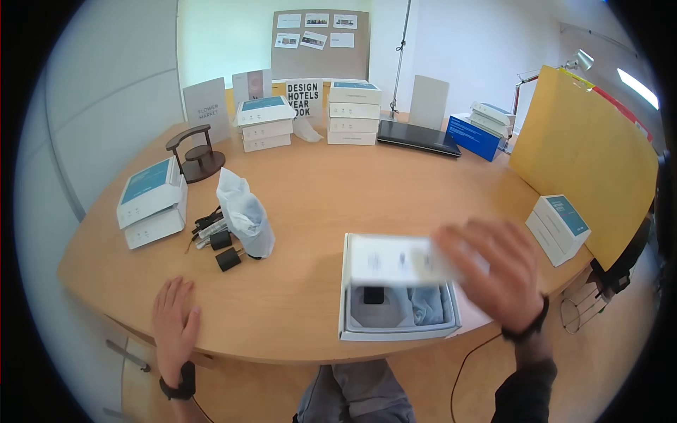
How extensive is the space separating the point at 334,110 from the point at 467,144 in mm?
615

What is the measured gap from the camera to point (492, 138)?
0.722m

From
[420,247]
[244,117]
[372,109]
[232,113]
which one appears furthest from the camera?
[232,113]

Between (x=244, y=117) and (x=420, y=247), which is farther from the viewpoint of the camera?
(x=244, y=117)

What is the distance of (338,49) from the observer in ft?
6.820

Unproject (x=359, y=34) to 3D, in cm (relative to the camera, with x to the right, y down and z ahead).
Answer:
(17.9, -201.5, 193.2)

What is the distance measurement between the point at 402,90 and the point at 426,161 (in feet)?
8.142

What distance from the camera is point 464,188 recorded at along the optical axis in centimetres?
61.0

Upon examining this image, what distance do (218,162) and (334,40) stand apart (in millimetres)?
2273

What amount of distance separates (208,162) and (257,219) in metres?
0.491

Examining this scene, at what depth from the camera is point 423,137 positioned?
102.2cm

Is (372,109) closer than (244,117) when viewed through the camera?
No

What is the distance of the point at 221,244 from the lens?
37.3cm

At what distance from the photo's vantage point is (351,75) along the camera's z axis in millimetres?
2235

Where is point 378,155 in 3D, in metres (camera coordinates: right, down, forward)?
(0.119, -0.172, 0.719)

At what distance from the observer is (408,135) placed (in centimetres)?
106.3

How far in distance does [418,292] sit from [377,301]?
0.211ft

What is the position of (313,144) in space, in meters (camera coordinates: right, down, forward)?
(-0.109, -0.223, 0.757)

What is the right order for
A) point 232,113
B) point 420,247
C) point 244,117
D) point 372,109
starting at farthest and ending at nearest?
point 232,113
point 372,109
point 244,117
point 420,247

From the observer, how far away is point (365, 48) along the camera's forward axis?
6.728 ft

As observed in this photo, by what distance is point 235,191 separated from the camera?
343 mm

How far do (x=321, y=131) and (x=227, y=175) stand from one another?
61.1 centimetres
